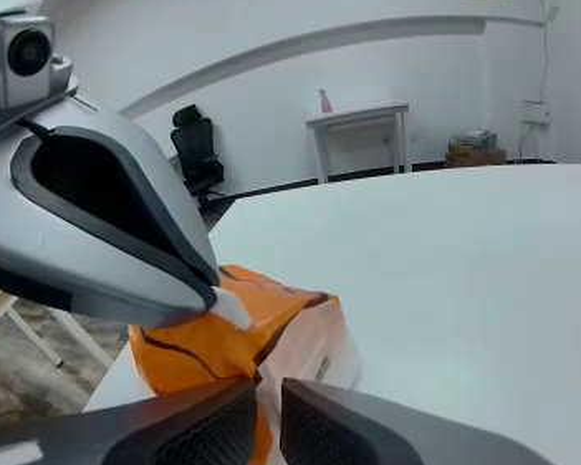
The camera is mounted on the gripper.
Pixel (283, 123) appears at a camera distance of 7ft.
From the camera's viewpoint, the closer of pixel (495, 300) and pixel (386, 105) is pixel (495, 300).
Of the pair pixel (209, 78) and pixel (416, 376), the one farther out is pixel (209, 78).
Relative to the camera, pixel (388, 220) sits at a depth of 1ft.
